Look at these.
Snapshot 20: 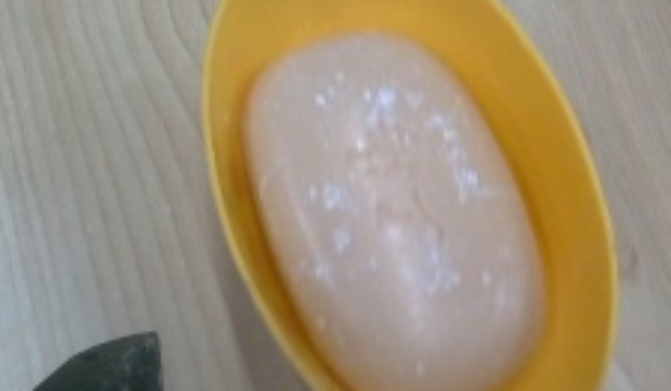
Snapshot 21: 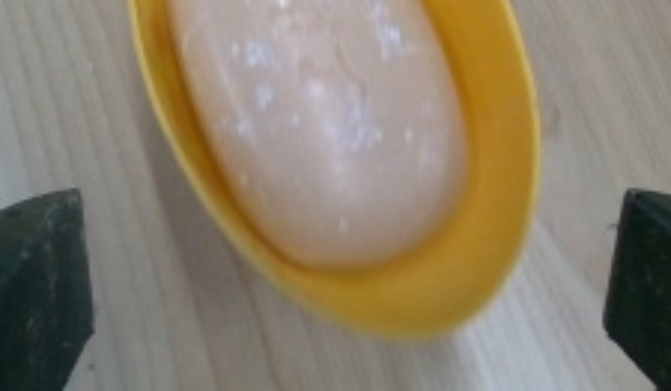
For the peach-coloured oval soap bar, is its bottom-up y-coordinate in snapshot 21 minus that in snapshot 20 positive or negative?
Positive
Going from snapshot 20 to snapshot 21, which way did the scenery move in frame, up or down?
Up
